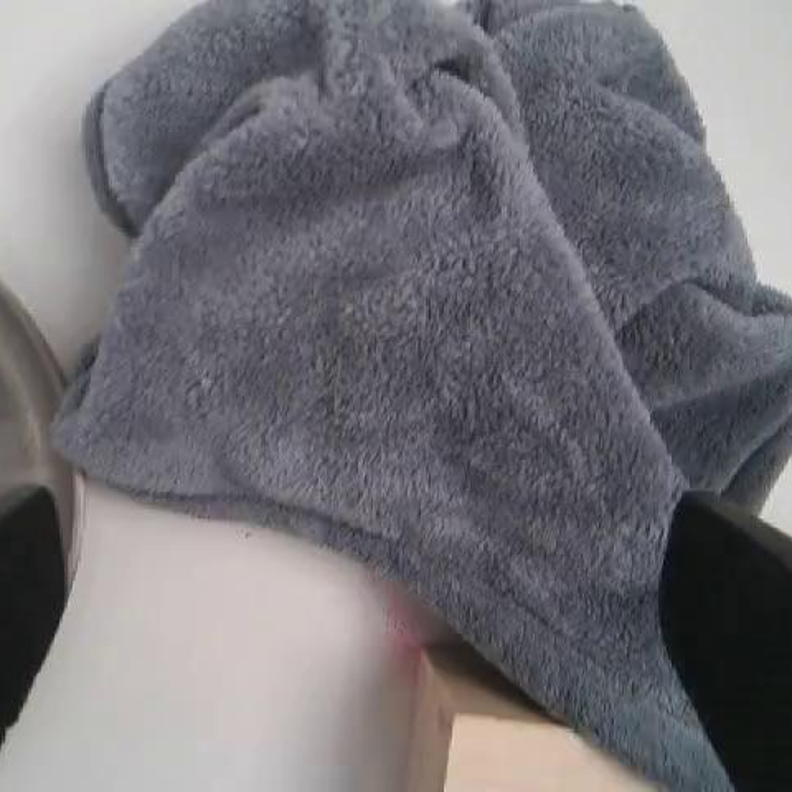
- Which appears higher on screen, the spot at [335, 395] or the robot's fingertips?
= the spot at [335, 395]
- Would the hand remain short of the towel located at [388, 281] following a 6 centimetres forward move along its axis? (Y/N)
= Y
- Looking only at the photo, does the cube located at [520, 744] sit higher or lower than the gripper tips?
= lower
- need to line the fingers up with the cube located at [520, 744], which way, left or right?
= right
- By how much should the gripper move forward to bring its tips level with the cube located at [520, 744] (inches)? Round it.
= 3
